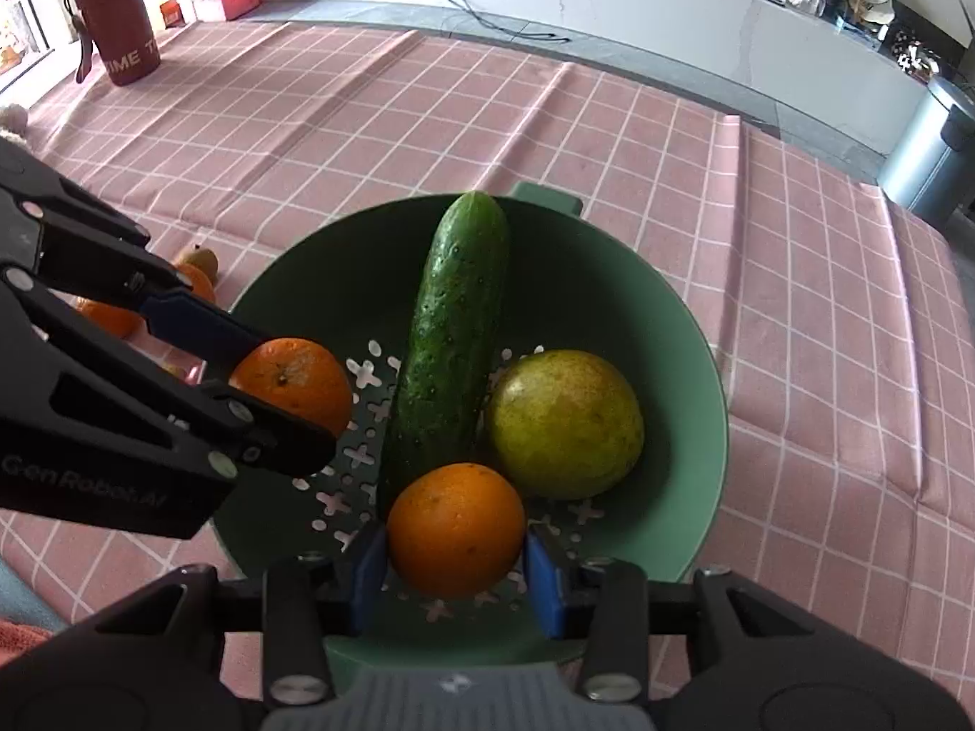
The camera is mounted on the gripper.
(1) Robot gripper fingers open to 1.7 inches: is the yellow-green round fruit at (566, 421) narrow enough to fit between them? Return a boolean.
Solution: false
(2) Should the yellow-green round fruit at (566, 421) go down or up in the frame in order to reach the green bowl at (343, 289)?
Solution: up
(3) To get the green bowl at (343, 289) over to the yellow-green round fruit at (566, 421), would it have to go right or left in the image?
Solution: right
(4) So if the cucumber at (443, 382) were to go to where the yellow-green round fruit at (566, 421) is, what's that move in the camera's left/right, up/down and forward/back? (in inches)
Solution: right by 2, then down by 1, then back by 1
